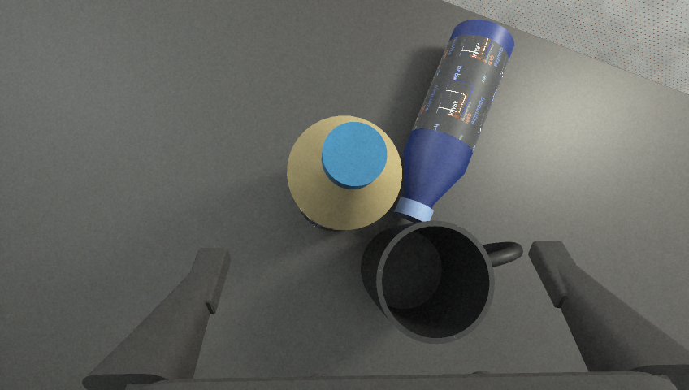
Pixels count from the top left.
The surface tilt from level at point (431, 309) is 88 degrees.
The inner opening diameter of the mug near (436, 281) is 0.072 m.
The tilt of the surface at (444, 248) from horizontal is 88 degrees.
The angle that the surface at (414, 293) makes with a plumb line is 90 degrees.
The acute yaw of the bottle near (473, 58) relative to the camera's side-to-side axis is 67 degrees.
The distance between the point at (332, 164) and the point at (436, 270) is 0.204 m.
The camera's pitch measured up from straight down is 8 degrees.
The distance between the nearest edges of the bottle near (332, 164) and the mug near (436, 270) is 0.017 m.
